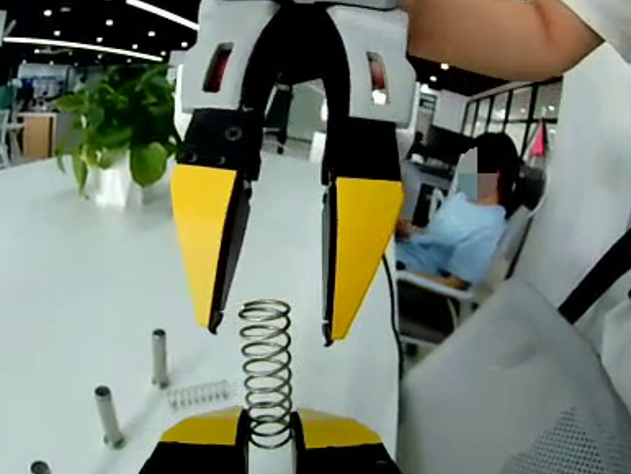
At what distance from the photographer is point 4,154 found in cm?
207.7

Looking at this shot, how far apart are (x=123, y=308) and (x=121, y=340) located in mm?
59

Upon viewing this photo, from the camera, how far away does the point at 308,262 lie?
57.5cm

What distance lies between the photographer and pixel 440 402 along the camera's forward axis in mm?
276

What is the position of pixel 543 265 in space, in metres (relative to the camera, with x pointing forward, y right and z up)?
(2.373, 1.881, -0.188)

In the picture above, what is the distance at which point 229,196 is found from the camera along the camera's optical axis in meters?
0.094

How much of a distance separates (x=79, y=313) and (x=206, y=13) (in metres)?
0.339

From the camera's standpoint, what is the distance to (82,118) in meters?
0.558

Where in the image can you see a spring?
(264,363)

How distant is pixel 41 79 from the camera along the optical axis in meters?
4.138

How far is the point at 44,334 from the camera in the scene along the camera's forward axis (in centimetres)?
25.8

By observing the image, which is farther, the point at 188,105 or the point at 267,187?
the point at 267,187

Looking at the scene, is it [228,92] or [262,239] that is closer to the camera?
[228,92]

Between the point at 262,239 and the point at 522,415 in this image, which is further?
the point at 262,239

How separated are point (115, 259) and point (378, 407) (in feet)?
1.310

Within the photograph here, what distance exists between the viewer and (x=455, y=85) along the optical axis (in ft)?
18.856

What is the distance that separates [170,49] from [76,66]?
1854 mm

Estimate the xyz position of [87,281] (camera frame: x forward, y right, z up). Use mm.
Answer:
(365, -286, -54)
